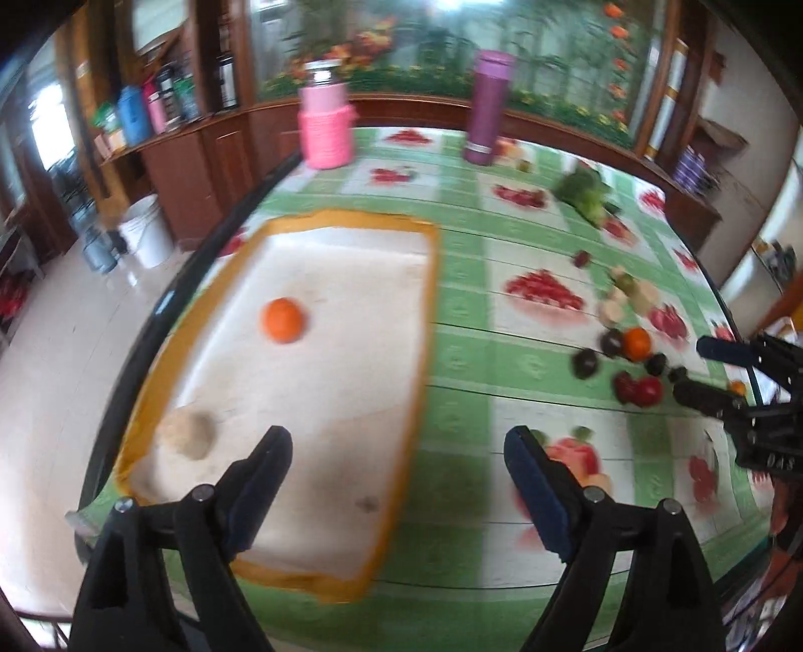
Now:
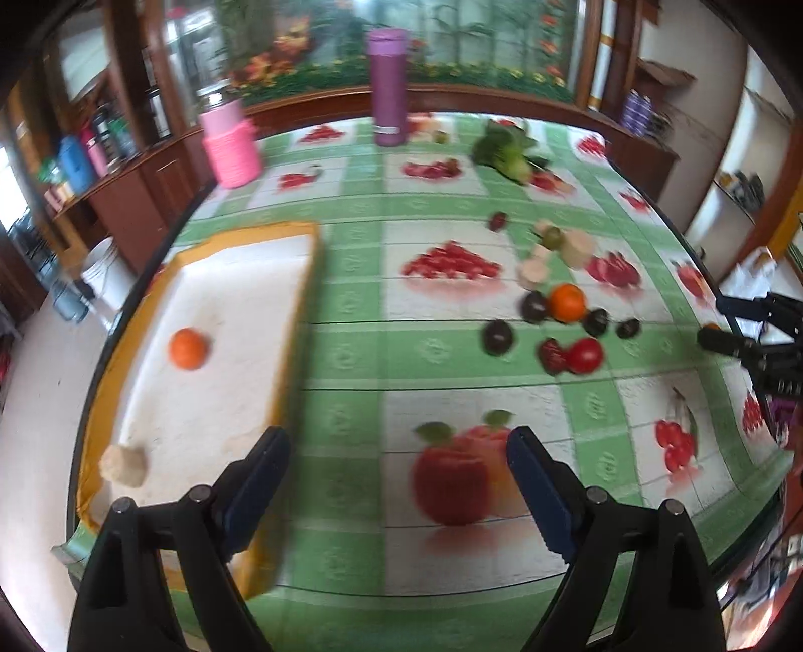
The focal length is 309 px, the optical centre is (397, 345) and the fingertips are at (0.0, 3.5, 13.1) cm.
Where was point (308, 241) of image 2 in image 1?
[427, 240]
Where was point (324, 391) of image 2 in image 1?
[436, 388]
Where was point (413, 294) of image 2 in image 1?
[515, 311]
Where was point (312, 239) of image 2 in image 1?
[430, 239]
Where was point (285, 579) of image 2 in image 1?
[387, 572]
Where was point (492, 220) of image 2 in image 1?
[577, 258]
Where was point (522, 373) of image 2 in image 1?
[601, 398]
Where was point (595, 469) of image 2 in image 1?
[646, 488]
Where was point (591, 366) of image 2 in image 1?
[651, 401]
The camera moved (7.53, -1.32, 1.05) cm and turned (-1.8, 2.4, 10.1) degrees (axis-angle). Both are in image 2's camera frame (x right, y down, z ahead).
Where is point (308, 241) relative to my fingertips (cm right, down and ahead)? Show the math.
In image 1: (427, 240)
Lens distortion: too large to triangulate
Depth by eye: about 26.6 cm
Right of the camera: about -8.2 cm
Down from the camera: about -9.6 cm
From the fingertips = (right, down, depth) - fingertips = (-8.2, -9.6, 26.6) - (0.0, 3.5, 13.1) = (-8.2, -13.1, 13.5) cm
Between the fingers? no
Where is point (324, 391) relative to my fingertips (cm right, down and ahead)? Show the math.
In image 1: (436, 388)
Lens distortion: small
With the camera's turn undone = (436, 388) rotated by (1.8, -2.4, -10.1) degrees = (429, 372)
Disparity in x = 429 - 324 = 105 px
Pixels from centre = 429 - 397 = 32 px
Depth = (focal length * move right - pixels from centre * move ahead) / disparity = (309 * 7.53 - 32 * 1.05) / 105 = (2326.77 - 33.6) / 105 = 2293.17 / 105 = 21.8 cm
Right of the camera: about -5.3 cm
Down from the camera: about 3.4 cm
From the fingertips = (right, down, depth) - fingertips = (-5.3, 3.4, 21.8) - (0.0, 3.5, 13.1) = (-5.3, -0.1, 8.7) cm
Between the fingers? no
